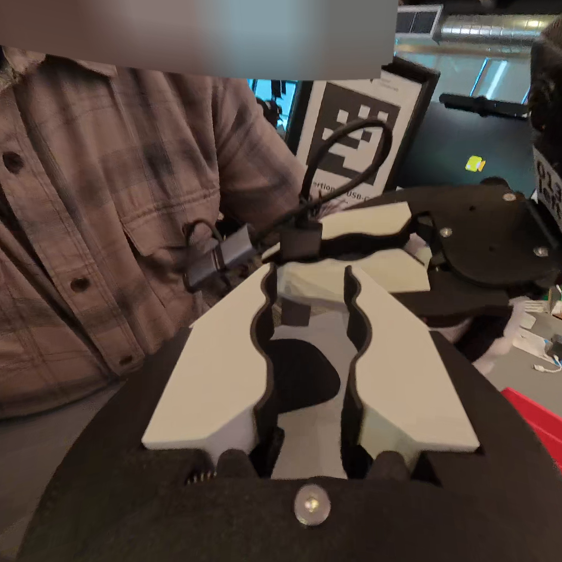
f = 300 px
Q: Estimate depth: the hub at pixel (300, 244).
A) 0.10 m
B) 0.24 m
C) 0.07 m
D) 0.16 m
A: D
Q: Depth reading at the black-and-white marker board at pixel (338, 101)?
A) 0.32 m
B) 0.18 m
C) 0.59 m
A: C
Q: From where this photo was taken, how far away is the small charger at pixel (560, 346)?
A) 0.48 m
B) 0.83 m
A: B
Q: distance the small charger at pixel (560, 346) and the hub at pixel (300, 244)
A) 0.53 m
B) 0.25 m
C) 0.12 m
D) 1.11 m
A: D
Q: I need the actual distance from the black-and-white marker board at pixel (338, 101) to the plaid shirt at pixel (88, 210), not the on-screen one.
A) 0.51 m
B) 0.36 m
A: A
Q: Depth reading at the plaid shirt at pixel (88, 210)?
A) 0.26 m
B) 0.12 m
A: A
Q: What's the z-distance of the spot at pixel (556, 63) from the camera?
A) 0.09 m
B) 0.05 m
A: A
